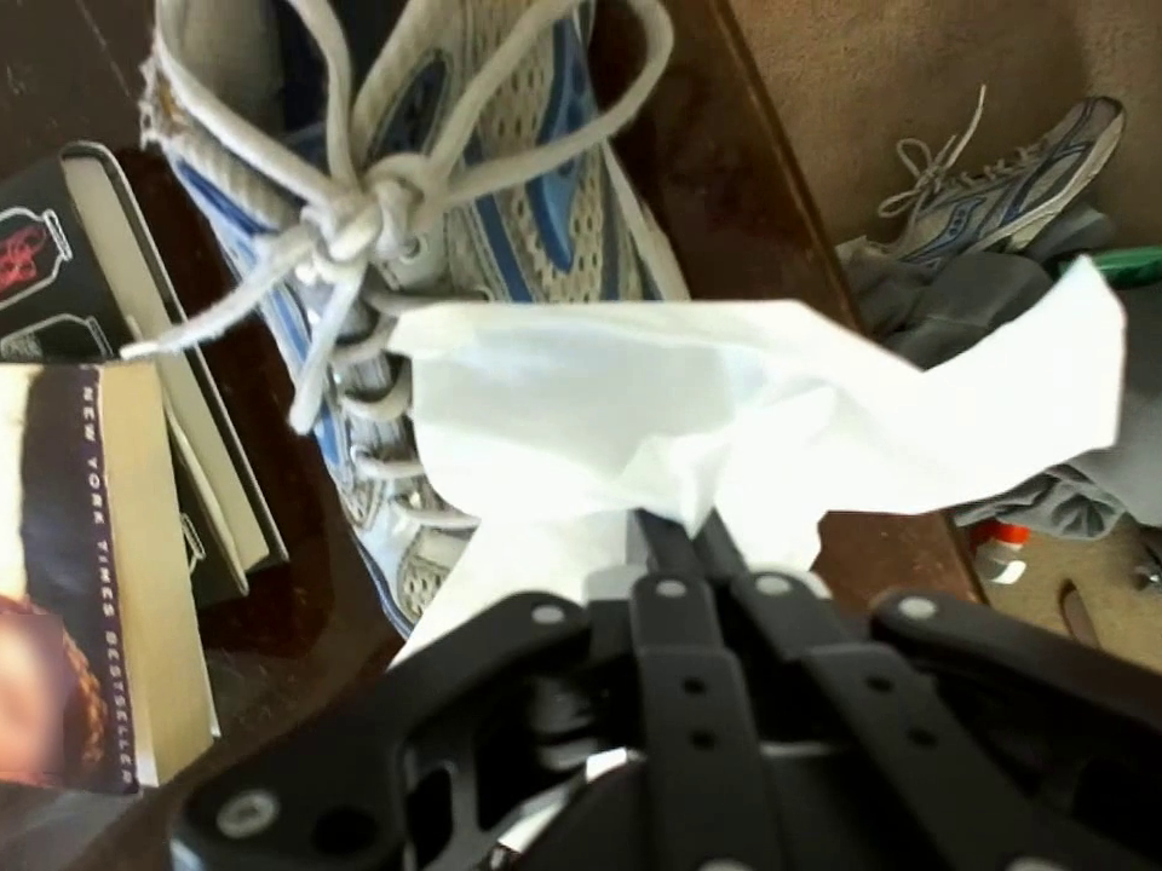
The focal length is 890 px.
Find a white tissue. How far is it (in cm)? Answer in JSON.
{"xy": [604, 409], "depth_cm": 15.8}
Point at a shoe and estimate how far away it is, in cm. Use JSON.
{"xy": [981, 209], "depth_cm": 81.9}
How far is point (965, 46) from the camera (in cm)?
84.8
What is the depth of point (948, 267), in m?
0.830
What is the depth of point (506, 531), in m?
0.171
